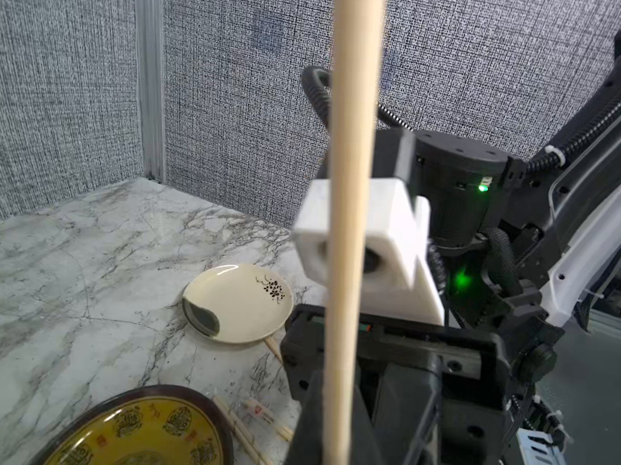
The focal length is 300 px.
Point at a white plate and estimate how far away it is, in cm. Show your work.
Position in the image: (241, 296)
Endpoints: (183, 306), (292, 300)
Size in the image = √((292 - 183)² + (306 - 300)²) = 109 px
True size ≈ 14.7 cm
Depth = focal length × true size / size in the image = 300 × 14.7 / 109 = 40.5 cm
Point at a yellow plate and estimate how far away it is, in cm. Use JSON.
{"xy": [158, 431], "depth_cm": 26.8}
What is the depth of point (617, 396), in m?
0.441
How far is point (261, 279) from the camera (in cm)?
47.4
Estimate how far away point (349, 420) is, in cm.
6.8
